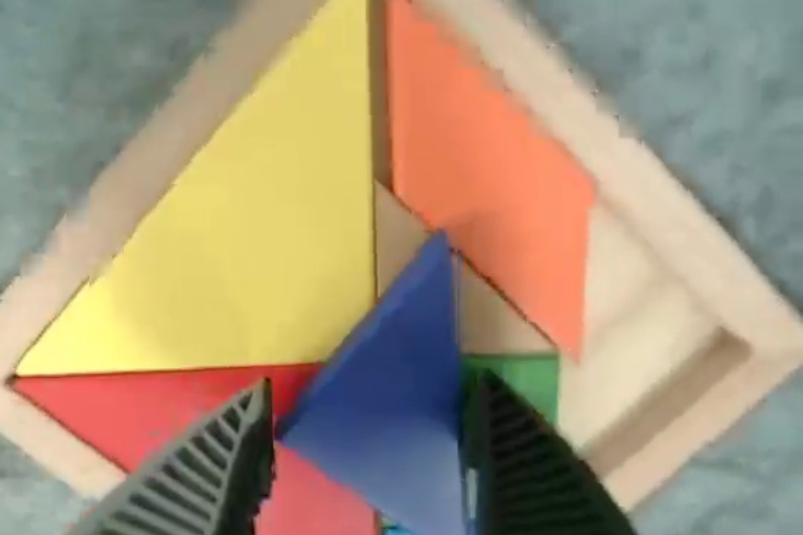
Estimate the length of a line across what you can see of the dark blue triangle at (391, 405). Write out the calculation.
Actual size ≈ 3.0 cm
Edge pixels: (291, 411), (459, 401)
Size in the image = √((459 − 291)² + (411 − 401)²) = 168 px
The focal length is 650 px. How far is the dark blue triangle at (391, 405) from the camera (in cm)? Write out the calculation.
Distance from the camera = focal length × actual size / size in the image = 650 × 3.0 / 168 = 11.6 cm
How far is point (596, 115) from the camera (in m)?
0.11
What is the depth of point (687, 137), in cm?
11.2
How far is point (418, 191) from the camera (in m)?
0.11
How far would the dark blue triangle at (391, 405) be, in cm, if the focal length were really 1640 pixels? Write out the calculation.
Distance from the camera = focal length × actual size / size in the image = 1640 × 3.0 / 168 = 29.3 cm
